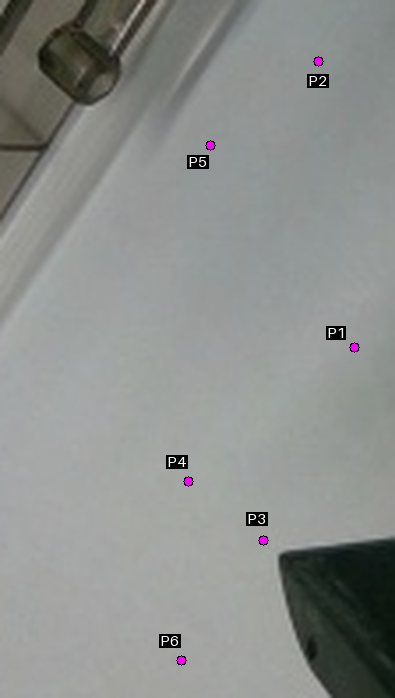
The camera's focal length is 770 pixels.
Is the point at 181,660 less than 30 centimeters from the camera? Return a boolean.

true

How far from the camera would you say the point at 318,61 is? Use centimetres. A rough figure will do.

12 centimeters

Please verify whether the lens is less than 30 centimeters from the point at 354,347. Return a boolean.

true

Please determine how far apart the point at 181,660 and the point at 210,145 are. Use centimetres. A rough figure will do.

10 centimeters

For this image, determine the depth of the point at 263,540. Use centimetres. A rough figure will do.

15 centimeters

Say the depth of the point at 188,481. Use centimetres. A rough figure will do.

15 centimeters

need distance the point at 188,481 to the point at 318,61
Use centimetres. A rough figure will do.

8 centimeters

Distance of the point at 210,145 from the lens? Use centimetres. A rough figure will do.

14 centimeters

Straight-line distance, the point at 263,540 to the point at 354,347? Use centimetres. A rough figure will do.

4 centimeters

